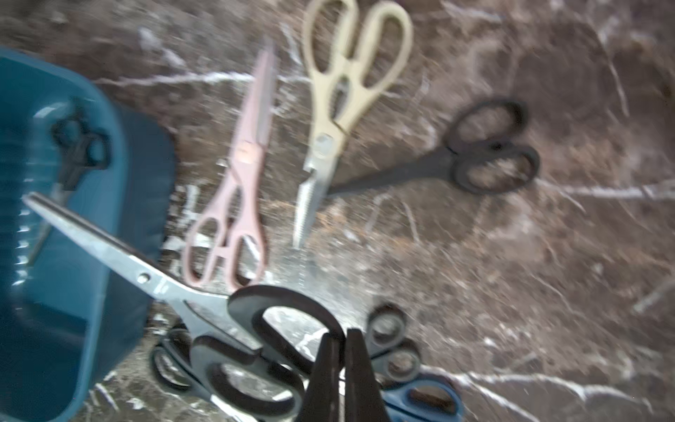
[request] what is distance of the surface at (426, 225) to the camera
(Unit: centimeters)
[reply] In this image, the depth of the surface at (426, 225) is roughly 20.4 cm.
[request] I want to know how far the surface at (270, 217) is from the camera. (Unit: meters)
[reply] The camera sees the surface at (270, 217) at a depth of 0.214 m.
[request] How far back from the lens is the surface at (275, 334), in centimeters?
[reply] Relative to the camera, the surface at (275, 334) sits at a depth of 9.4 cm.
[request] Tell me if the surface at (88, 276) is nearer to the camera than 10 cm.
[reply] Nope.
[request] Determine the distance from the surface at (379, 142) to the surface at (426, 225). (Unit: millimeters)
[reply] The vector from the surface at (379, 142) to the surface at (426, 225) has a length of 78 mm.
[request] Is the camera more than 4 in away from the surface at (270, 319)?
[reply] Yep.
